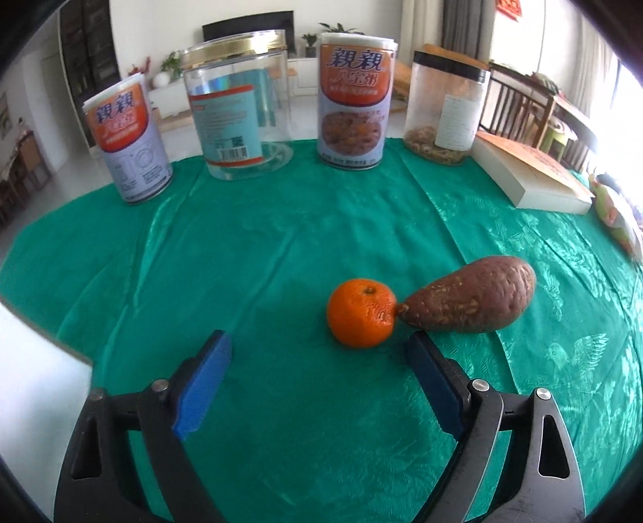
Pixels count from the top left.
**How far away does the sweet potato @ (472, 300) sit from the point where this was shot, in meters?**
about 0.096 m

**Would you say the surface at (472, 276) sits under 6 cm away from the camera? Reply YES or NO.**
NO

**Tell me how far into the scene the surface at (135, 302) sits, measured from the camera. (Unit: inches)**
about 5.2 in

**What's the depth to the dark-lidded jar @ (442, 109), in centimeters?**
about 19.0 cm

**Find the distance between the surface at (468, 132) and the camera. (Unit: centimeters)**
about 20.3 cm

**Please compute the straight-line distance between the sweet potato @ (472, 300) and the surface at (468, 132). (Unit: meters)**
about 0.212 m

